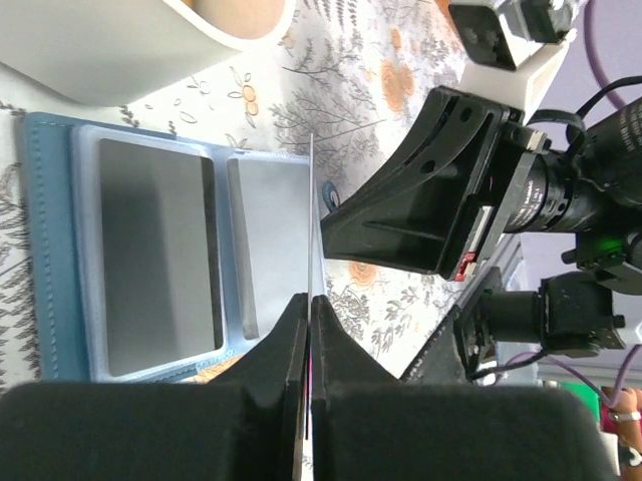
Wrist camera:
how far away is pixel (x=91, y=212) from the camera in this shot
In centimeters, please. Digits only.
15.2

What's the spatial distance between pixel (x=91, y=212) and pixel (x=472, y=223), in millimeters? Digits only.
184

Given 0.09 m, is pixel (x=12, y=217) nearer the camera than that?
no

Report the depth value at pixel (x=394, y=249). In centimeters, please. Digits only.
25.6

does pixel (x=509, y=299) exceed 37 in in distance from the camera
no

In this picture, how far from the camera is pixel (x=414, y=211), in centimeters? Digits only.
24.9

